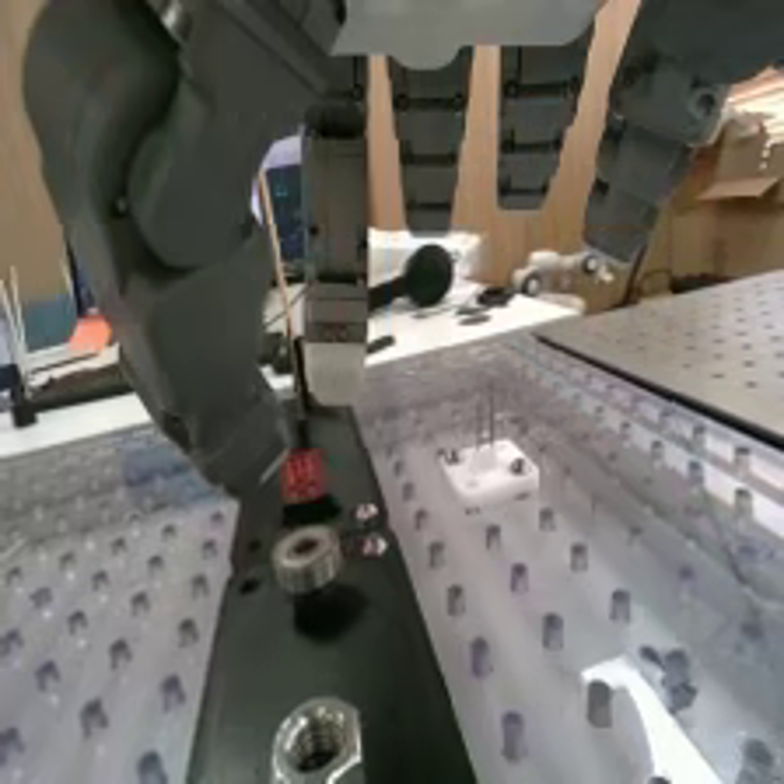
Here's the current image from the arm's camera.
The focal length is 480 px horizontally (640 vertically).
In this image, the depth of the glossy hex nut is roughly 105 mm.
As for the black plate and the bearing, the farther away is the bearing.
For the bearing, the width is 22 mm.
